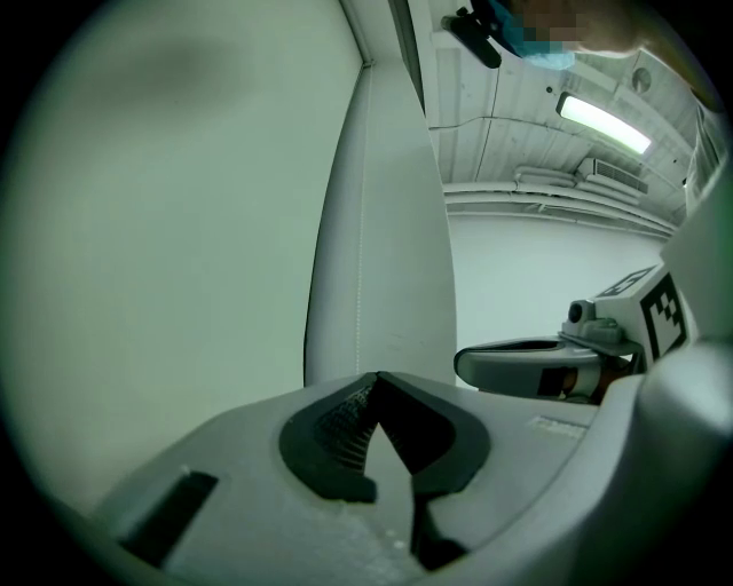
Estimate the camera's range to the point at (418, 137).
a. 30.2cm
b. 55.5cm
a.
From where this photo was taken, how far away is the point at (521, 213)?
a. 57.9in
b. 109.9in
a.
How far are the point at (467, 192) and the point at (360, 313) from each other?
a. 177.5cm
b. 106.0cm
a.
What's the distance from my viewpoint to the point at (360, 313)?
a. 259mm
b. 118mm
a.
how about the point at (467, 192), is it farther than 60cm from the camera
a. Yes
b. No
a.
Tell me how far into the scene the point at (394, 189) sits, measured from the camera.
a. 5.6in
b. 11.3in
b.
